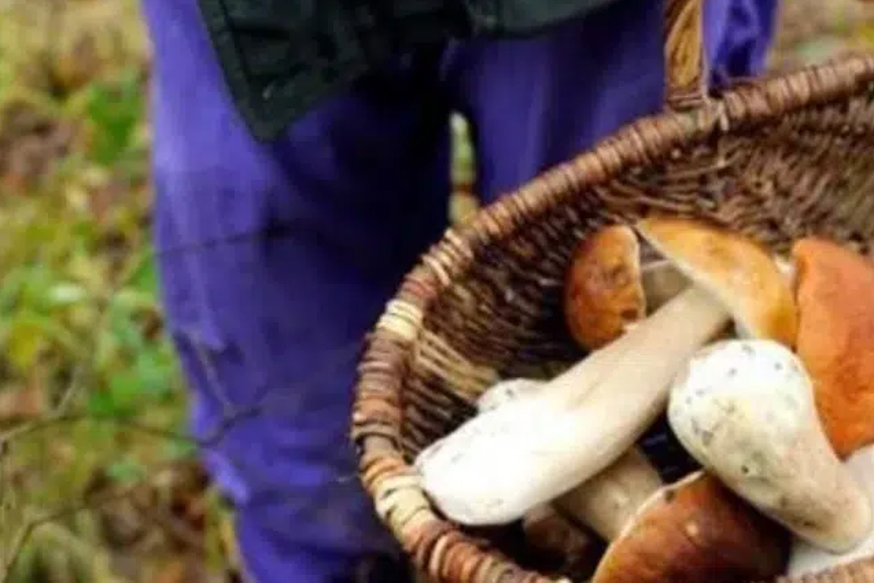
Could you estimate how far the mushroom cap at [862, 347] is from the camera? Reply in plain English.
From the lens, the mushroom cap at [862, 347] is about 1.19 m away.
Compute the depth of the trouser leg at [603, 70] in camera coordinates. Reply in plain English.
Relative to the camera, the trouser leg at [603, 70] sits at a depth of 1.38 m.
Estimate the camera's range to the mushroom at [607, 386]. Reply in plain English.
The mushroom at [607, 386] lies at roughly 1.21 m from the camera.
